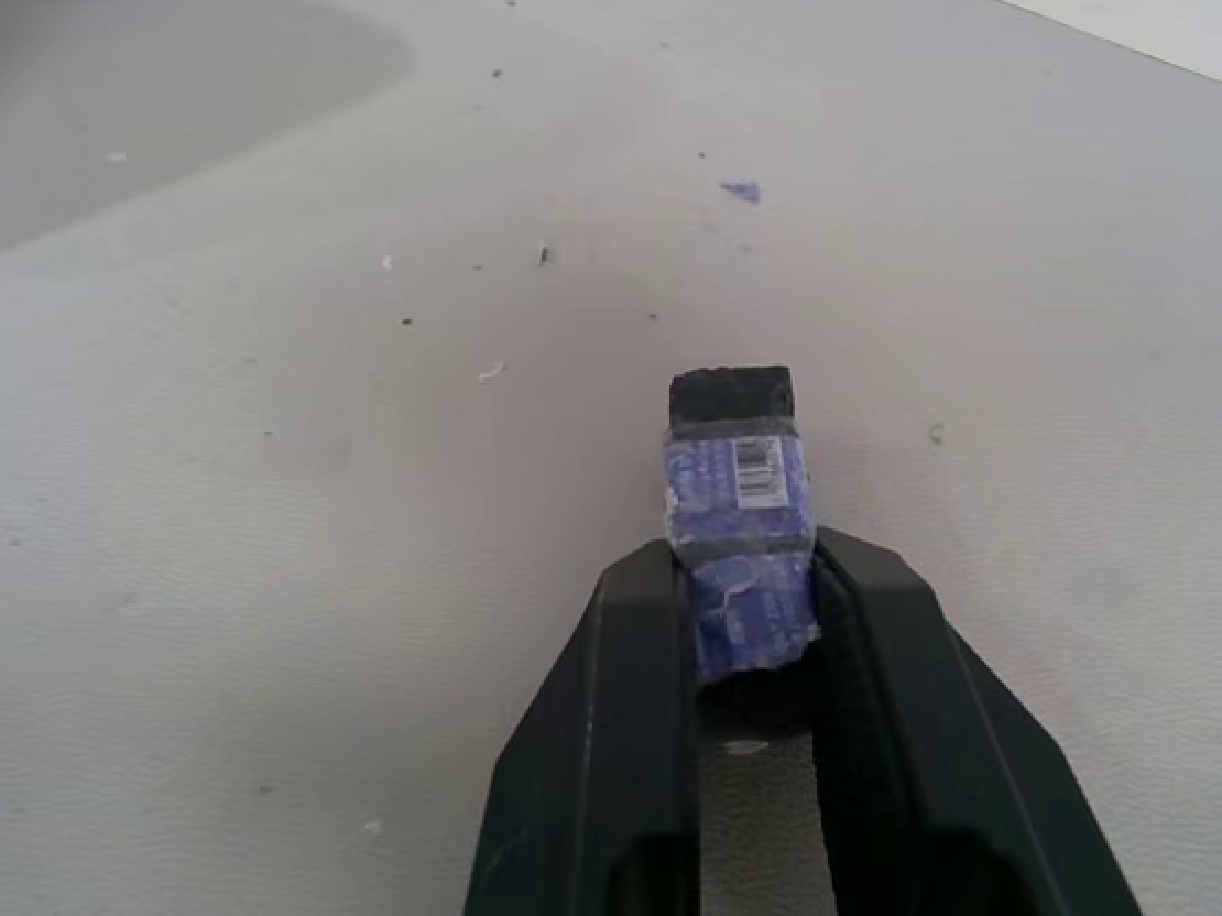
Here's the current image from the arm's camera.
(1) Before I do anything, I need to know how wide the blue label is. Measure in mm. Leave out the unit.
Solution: 12
